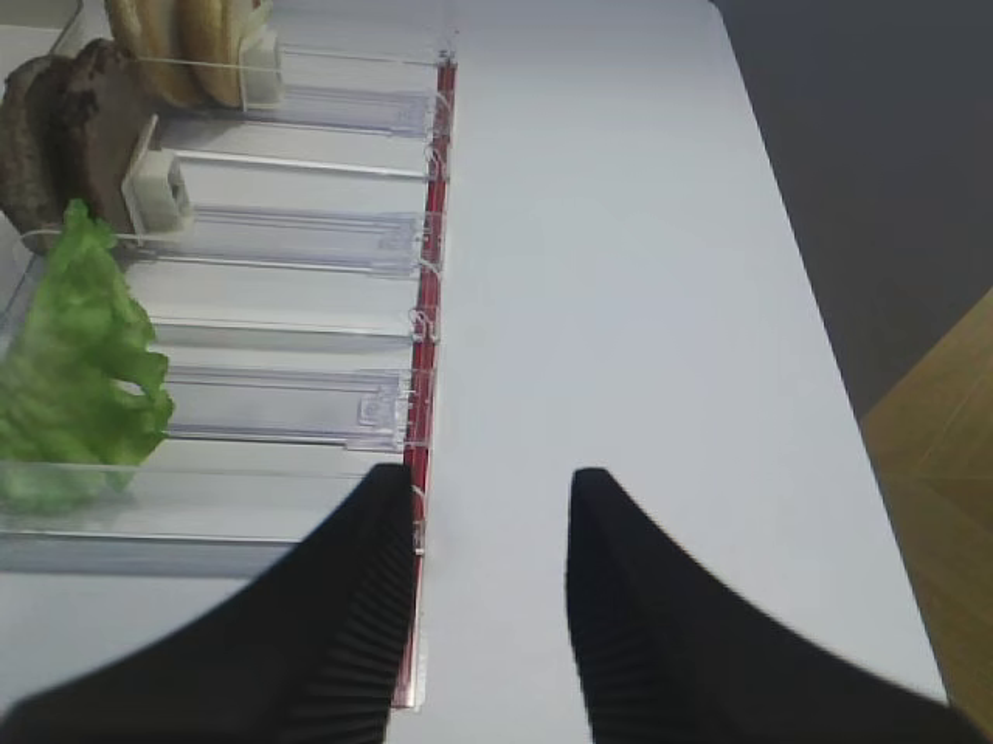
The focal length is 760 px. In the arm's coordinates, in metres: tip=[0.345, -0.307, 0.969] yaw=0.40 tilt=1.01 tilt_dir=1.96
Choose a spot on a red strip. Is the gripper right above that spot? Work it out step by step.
Red strip: pixel (427, 389)
Where the gripper would land: (481, 716)
Error right in the picture ≈ -0.027 m
Error up in the picture ≈ 0.134 m
Picture right, in the arm's axes = (cos(yaw), sin(yaw)) = (cos(0.40), sin(0.40)) = (0.921, 0.389)
Picture up, in the arm's axes = (-sin(yaw), cos(yaw)) = (-0.389, 0.921)
Move = error right · picture right + error up · picture up = -0.027 · (0.921, 0.389) + 0.134 · (-0.389, 0.921) = (-0.077, 0.113) m
Goal = tip + move = (0.345, -0.307) + (-0.077, 0.113) = (0.268, -0.194) m
Length of the move = √((-0.077)² + 0.113²) = 0.137 m
Lined up (within 0.02 m)? 0.137 ≥ 0.02, so no
